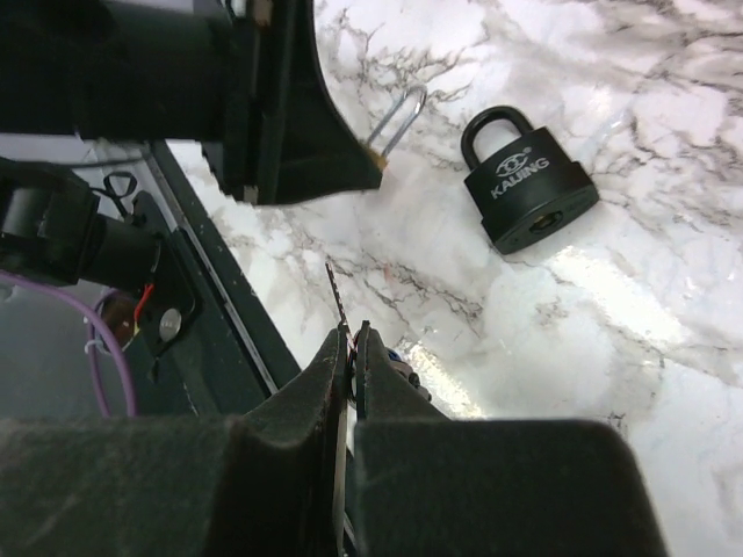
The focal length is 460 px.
(1) How far from the camera would you say the black padlock is?
A. 393 millimeters
B. 677 millimeters
C. 1166 millimeters
D. 228 millimeters
Solution: D.
(2) Could a parallel gripper set to 90 millimeters close around the black padlock?
A. No
B. Yes
Solution: B.
